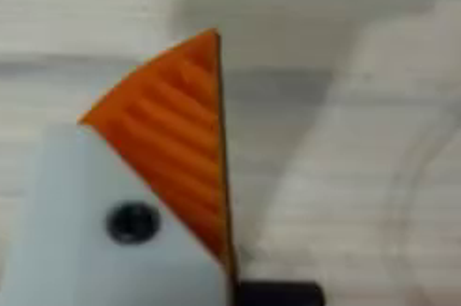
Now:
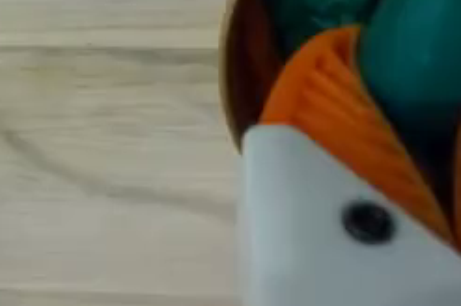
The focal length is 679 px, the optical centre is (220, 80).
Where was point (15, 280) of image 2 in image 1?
out of view
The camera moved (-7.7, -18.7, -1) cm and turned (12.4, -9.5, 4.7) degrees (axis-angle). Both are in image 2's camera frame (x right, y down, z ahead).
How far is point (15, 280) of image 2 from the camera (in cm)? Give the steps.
In image 1: out of view, so can't triangulate
Depth: about 35.6 cm
